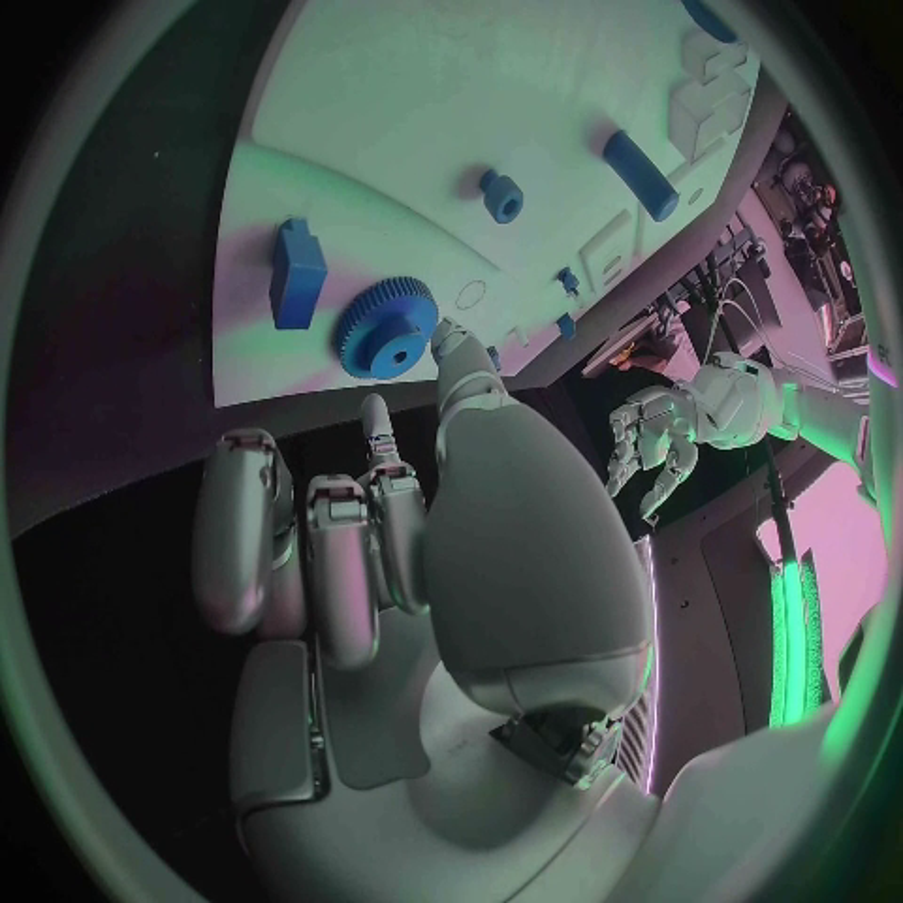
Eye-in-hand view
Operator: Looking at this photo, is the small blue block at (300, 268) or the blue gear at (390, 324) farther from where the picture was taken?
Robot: blue gear
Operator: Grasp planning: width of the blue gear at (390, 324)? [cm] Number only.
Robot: 5.7
